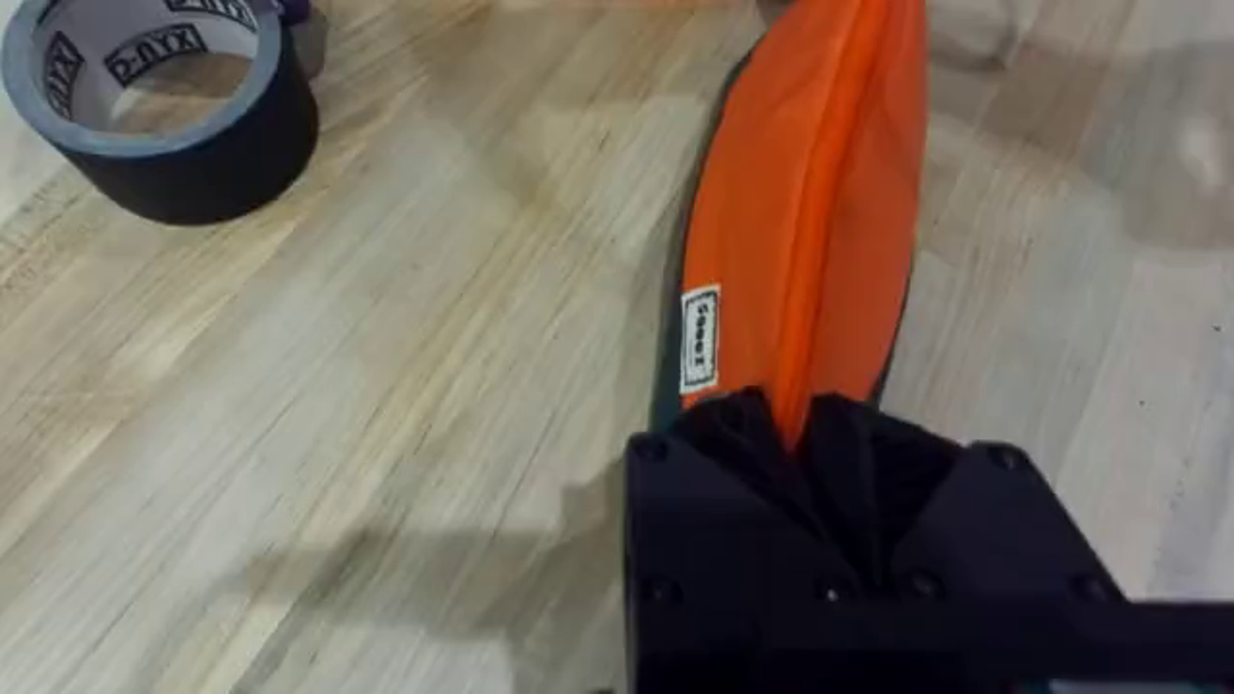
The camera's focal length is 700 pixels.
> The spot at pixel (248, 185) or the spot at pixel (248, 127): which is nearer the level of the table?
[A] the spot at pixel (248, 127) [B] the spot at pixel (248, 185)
B
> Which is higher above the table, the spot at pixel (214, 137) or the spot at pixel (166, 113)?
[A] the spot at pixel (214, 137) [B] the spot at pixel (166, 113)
A
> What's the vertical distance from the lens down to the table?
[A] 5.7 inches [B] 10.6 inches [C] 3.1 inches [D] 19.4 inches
B
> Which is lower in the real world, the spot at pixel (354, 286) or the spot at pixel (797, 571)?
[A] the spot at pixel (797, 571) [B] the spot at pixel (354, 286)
B
